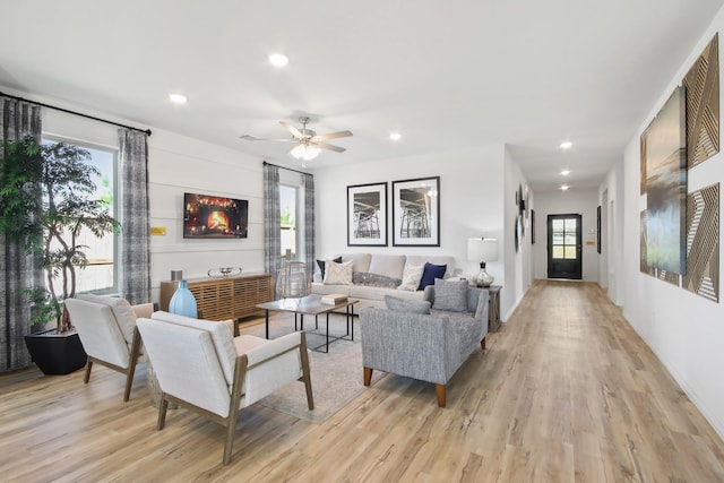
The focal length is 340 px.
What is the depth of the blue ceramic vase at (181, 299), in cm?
275.4
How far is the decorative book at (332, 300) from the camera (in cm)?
432.0
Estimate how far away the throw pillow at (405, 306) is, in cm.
294.3
